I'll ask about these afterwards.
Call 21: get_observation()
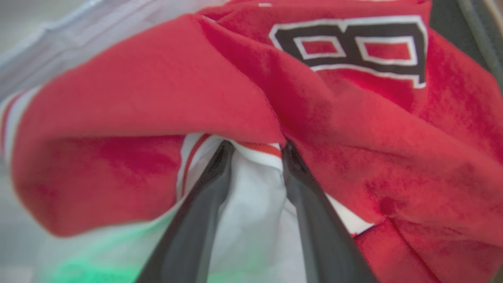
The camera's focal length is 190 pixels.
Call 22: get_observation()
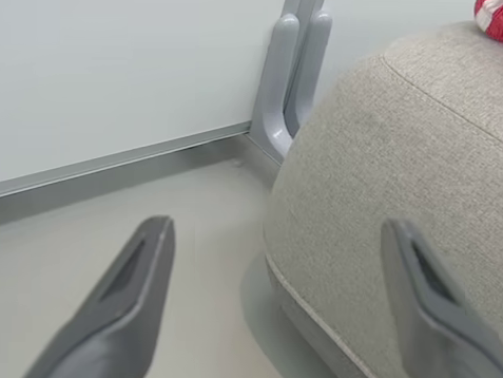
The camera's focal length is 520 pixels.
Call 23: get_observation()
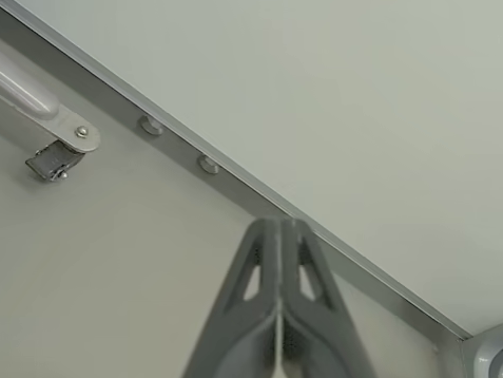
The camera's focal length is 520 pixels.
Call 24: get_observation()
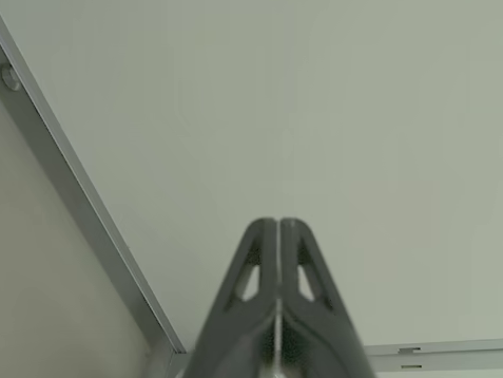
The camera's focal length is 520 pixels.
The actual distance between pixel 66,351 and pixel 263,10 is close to 56 cm.
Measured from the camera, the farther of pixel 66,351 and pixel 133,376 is pixel 133,376.
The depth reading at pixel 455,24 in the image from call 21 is 16 cm.
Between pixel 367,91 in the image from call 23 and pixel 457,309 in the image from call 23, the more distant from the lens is pixel 457,309 in the image from call 23.
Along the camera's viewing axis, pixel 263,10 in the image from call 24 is 59 cm out.
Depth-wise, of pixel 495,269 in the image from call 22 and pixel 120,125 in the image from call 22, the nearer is pixel 495,269 in the image from call 22.
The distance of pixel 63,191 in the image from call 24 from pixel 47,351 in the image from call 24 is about 26 cm.
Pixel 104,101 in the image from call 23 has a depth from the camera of 81 cm.
